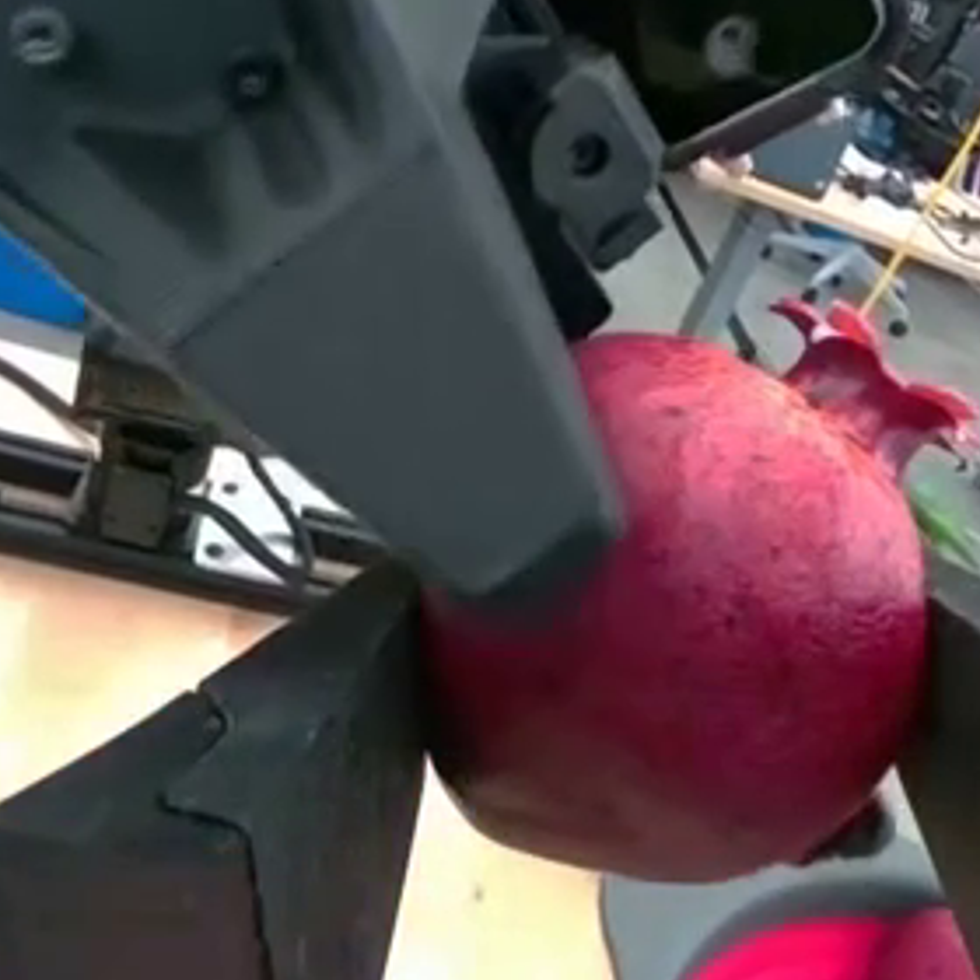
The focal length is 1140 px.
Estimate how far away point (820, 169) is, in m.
2.17
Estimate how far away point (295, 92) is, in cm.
10.9
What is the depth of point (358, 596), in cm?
9.2
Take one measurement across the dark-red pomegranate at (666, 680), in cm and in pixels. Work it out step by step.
Physical span ≈ 4.4 cm
Edges: (628, 871), (733, 353)
Apparent span = sqrt((733 - 628)^2 + (871 - 353)^2) = 529 px
